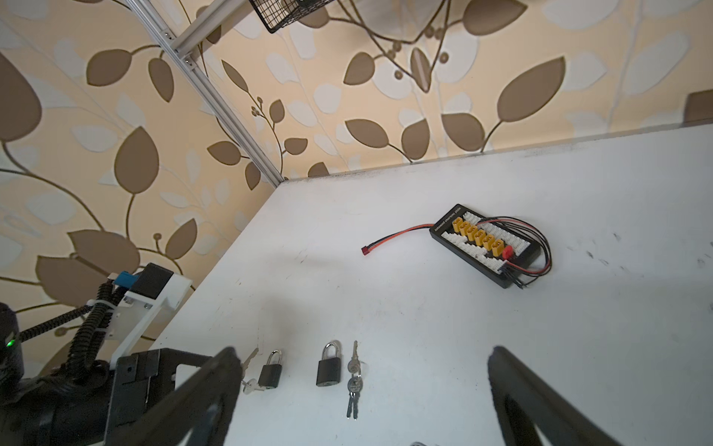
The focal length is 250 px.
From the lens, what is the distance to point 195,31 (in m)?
0.592

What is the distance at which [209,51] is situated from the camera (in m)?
0.649

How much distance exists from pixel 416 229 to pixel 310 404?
290 millimetres

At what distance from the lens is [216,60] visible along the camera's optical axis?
0.659 meters

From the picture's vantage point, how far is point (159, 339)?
0.600m

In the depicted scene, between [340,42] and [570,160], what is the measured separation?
45.3 cm

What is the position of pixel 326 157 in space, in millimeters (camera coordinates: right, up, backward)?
(-84, 182, -739)

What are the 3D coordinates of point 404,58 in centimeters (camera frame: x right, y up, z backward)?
(9.0, 28.8, -46.0)

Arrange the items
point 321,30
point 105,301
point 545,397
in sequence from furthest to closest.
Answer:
point 321,30 > point 105,301 > point 545,397

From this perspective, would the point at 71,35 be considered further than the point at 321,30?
Yes

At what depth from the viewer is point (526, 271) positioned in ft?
0.931

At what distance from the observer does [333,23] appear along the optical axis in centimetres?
46.9

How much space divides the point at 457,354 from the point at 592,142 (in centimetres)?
38.5

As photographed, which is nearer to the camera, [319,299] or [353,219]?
[319,299]

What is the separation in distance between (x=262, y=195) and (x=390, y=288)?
0.667m

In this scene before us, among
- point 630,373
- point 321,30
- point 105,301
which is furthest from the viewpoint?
point 321,30

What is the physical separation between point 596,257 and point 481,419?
0.710ft

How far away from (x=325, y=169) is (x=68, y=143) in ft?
1.830

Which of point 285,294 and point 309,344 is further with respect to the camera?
point 285,294

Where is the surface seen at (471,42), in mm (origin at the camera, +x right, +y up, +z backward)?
(190, 278, -400)

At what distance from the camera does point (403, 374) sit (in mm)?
305

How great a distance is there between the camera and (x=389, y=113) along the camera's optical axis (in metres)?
0.553

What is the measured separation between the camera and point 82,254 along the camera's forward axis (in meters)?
0.562
